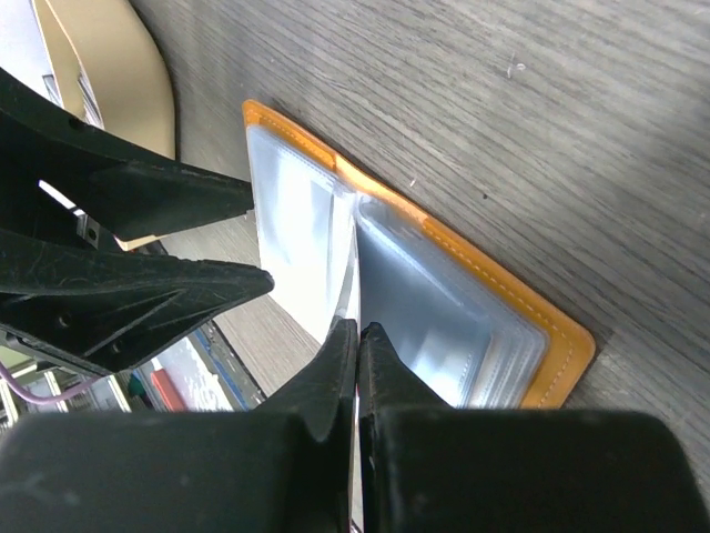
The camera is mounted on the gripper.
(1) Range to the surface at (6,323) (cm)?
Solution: 16.0 cm.
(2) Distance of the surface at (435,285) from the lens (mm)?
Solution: 134 mm.
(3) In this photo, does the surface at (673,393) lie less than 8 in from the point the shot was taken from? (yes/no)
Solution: Yes.
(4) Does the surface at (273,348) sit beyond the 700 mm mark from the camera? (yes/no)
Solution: No.
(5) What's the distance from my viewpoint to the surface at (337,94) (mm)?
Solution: 156 mm.
